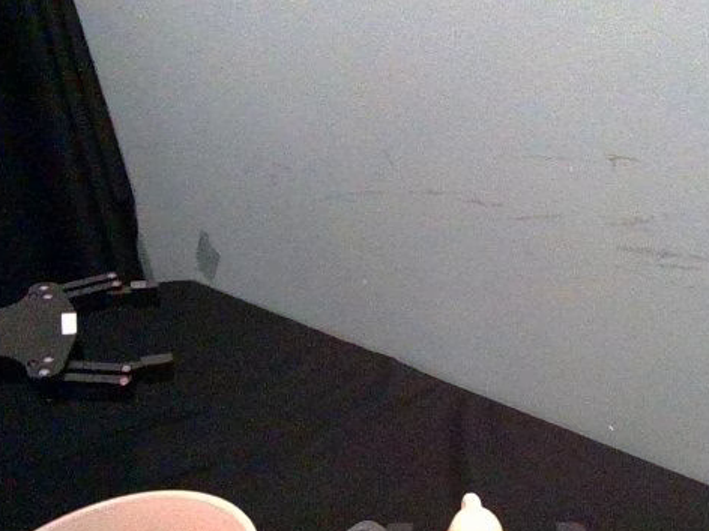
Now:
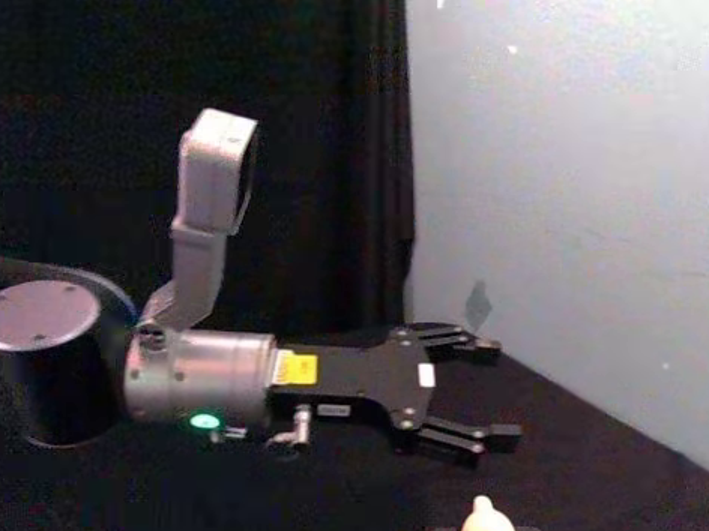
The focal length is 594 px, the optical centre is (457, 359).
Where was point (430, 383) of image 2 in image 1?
[72, 330]
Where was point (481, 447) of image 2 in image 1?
[128, 379]
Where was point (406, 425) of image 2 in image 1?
[43, 373]
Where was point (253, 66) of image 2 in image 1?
out of view
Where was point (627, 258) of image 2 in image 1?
[314, 187]
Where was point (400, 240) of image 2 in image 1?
[115, 200]
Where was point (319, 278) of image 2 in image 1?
[27, 253]
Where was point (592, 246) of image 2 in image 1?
[285, 180]
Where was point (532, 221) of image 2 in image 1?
[231, 162]
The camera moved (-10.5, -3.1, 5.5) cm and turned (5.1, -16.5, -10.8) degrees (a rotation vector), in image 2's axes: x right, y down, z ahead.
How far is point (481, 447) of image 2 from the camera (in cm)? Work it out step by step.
Match in image 1: (128, 379)
Lens distortion: small
Corrected for the turn = (128, 379) rotated by (-5.1, 16.5, 10.8) degrees = (321, 387)
Parallax in x = 321 − 481 = -160 px
Pixels from centre = 321 − 457 = -136 px
Depth = (focal length × move right − pixels from centre × move ahead) / parallax = (594 × (-10.5) − (-136) × 5.5) / (-160) = (-6237 − (-748)) / (-160) = -5489 / (-160) = 34.3 cm
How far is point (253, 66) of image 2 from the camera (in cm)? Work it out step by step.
Match in image 1: out of view, so can't triangulate
Depth by eye ≈ 83.4 cm
